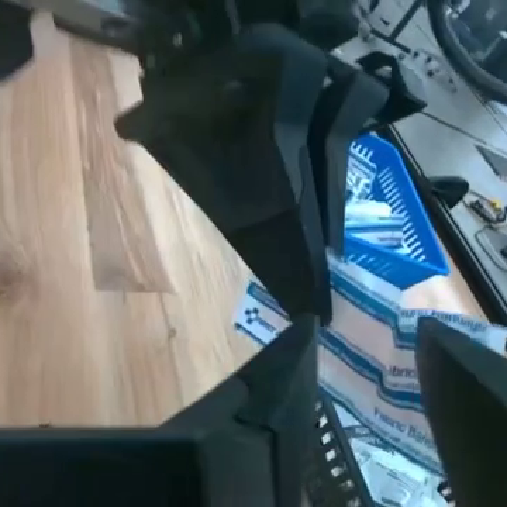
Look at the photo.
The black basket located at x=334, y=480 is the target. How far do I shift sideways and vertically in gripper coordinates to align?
0.6 cm to the left, 10.9 cm down.
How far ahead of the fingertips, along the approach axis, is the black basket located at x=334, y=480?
5.8 cm.
